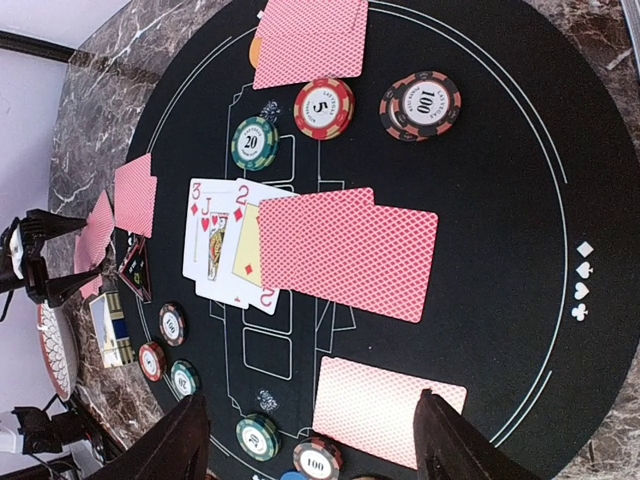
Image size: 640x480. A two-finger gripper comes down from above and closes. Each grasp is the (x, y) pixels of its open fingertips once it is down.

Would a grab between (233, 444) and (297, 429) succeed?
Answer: Yes

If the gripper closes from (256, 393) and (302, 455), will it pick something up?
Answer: No

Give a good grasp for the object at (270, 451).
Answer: [[240, 406], [283, 465]]

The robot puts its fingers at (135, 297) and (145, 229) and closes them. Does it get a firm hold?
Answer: Yes

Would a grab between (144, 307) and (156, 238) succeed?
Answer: No

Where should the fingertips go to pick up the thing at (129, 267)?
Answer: [[132, 293], [144, 229]]

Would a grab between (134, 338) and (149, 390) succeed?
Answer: No

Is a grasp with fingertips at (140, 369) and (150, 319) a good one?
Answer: No

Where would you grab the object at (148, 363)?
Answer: [[148, 331], [167, 388]]

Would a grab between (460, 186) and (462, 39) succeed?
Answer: No

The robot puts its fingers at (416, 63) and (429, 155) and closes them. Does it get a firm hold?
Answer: Yes

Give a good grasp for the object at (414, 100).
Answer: [[418, 54], [421, 166]]

